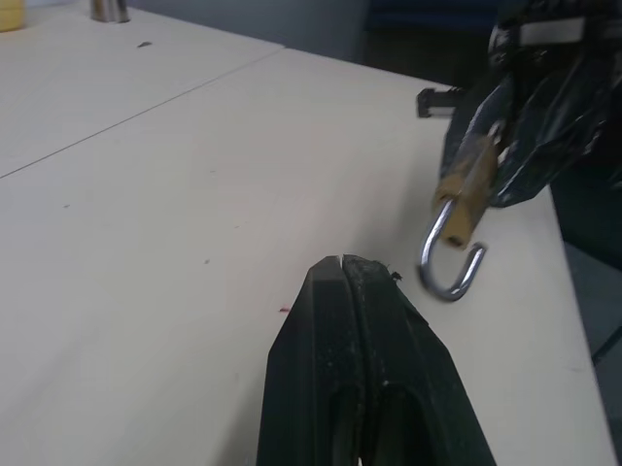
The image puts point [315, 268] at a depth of 8 cm.
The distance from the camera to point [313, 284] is 8 cm.
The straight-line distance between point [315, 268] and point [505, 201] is 6 cm.
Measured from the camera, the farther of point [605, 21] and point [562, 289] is point [562, 289].
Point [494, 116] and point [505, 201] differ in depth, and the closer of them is point [505, 201].
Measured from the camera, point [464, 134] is 12 cm away.
